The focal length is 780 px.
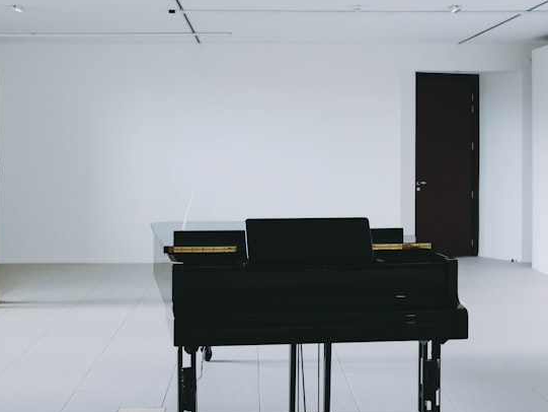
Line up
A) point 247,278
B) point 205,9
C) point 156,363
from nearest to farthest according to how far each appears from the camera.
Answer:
point 247,278, point 156,363, point 205,9

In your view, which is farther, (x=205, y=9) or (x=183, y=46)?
(x=183, y=46)

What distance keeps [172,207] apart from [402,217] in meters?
2.84

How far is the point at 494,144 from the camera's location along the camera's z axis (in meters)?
9.94

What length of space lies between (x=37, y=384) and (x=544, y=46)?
23.1 feet

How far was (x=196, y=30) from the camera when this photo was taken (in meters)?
8.34

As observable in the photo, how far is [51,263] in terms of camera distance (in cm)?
963

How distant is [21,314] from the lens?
6.93 m

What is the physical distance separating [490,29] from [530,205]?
2528mm

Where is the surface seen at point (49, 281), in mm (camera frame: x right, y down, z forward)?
(-2422, 805, 8471)

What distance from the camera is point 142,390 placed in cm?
486

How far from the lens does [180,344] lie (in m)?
3.74

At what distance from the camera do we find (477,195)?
1019 cm

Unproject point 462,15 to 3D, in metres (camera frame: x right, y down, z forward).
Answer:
(1.79, -1.81, 7.28)

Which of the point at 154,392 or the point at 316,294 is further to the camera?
the point at 154,392

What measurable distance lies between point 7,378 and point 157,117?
494 centimetres

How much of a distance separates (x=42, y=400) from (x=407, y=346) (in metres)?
2.61

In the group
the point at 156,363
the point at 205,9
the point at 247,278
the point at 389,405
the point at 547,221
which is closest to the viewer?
the point at 247,278

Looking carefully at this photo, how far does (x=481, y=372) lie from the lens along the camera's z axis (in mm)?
5225

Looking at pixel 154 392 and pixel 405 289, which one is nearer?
pixel 405 289

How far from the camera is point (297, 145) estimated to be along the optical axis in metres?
9.54

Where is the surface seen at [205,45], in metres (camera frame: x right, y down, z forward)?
(-0.84, -1.96, 9.39)

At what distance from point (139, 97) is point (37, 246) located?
221 cm
